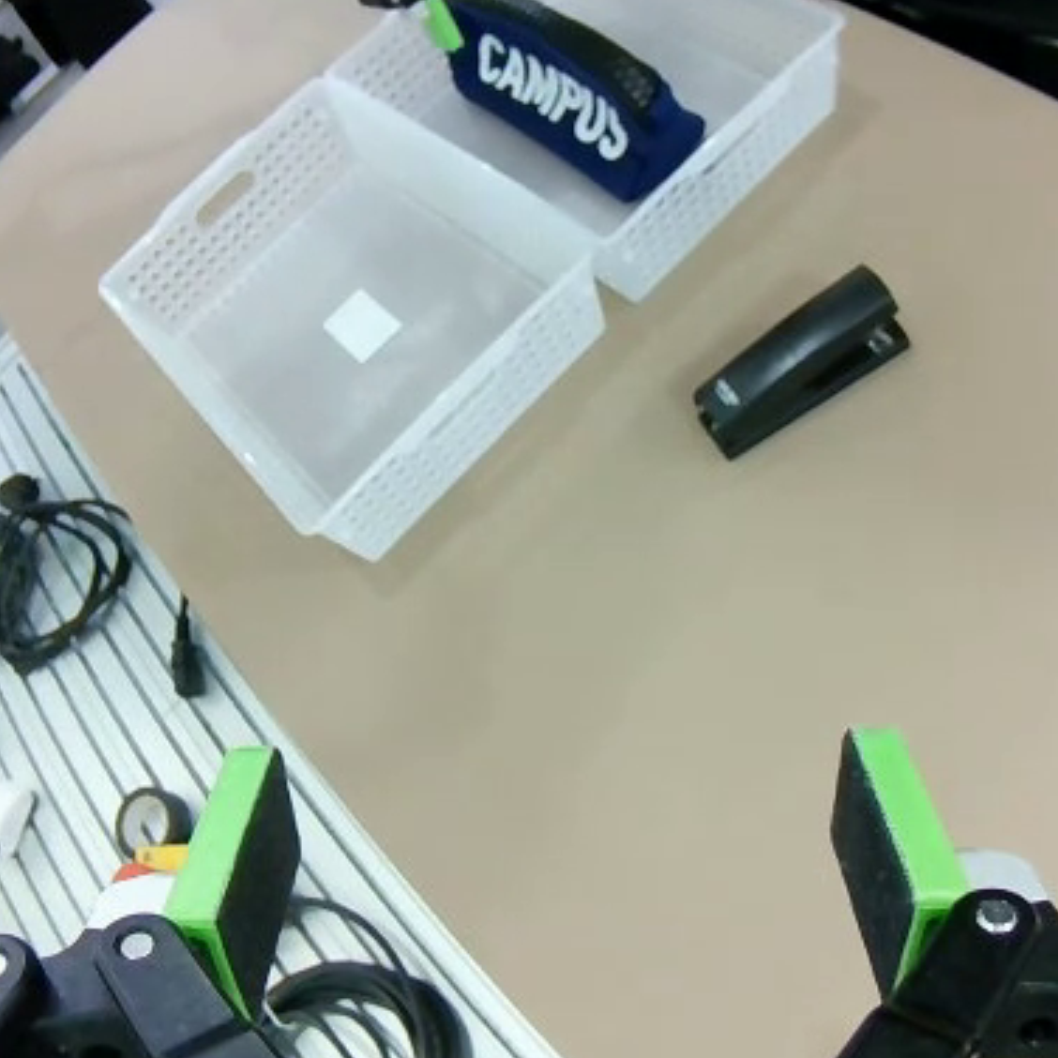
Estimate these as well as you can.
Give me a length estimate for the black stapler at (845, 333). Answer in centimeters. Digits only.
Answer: 11.6
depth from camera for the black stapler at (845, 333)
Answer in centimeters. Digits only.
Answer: 49.2
